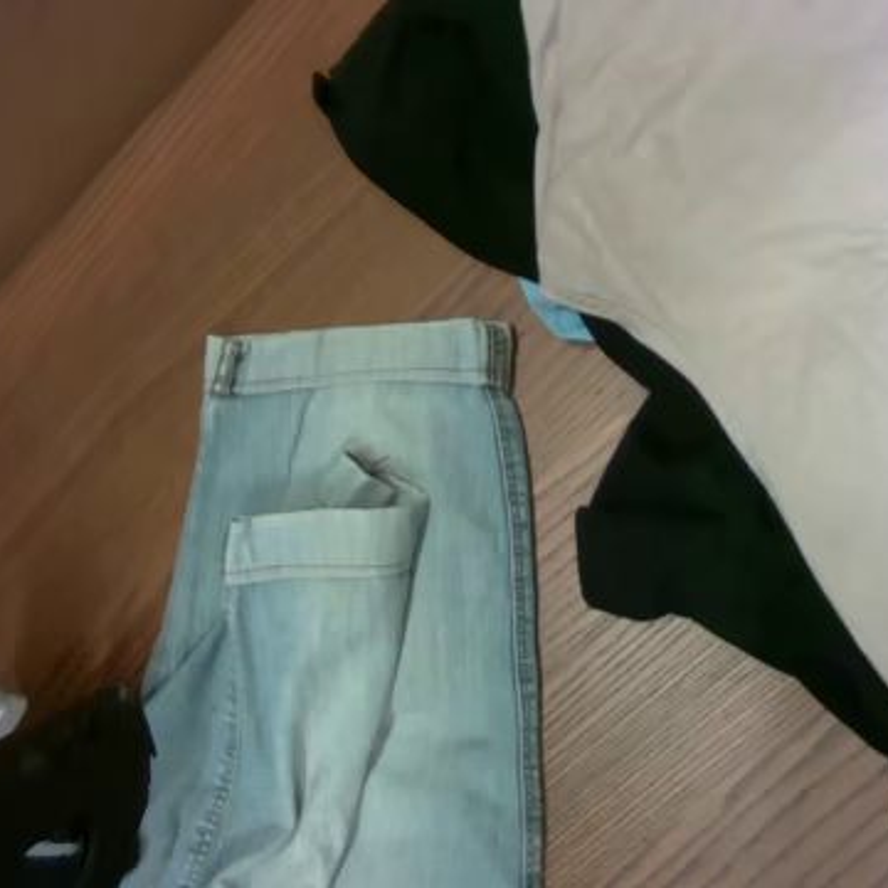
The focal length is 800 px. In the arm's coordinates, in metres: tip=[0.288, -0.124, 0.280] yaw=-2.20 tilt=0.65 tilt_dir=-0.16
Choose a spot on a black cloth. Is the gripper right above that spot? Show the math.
Black cloth: at (689, 553)
Where the gripper would land: (721, 604)
Gap right in the image ≈ -0.012 m
Gap up in the image ≈ 0.022 m
Image right, in the arm's axes = (cos(yaw), sin(yaw)) = (cos(-2.20), sin(-2.20)) = (-0.589, -0.808)
Image up, in the arm's axes = (-sin(yaw), cos(yaw)) = (0.808, -0.589)
Move = gap right × image right + gap up × image up = -0.012 × (-0.589, -0.808) + 0.022 × (0.808, -0.589) = (0.025, -0.003) m
Goal = tip + move = (0.288, -0.124) + (0.025, -0.003) = (0.313, -0.127) m
Length of the move = √(0.025² + (-0.003)²) = 0.025 m
Lined up (within 0.02 m)? 0.025 ≥ 0.02, so no
